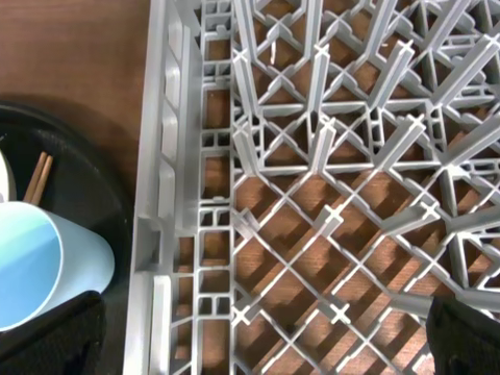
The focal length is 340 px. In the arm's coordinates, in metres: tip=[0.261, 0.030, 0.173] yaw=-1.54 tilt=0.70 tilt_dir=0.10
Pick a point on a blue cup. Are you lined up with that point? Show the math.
Blue cup: pixel (7, 275)
Spot straight below the gripper: (278, 290)
Error right in the image ≈ -0.191 m
Error up in the image ≈ 0.009 m
Image right, in the arm's axes = (cos(yaw), sin(yaw)) = (cos(-1.54), sin(-1.54)) = (0.031, -1.000)
Image up, in the arm's axes = (-sin(yaw), cos(yaw)) = (1.000, 0.031)
Move = error right × image right + error up × image up = -0.191 × (0.031, -1.000) + 0.009 × (1.000, 0.031) = (0.003, 0.191) m
Goal = tip + move = (0.261, 0.030) + (0.003, 0.191) = (0.264, 0.221) m
Distance to move = √(0.003² + 0.191²) = 0.191 m
Lined up (within 0.02 m)? 0.191 ≥ 0.02, so no
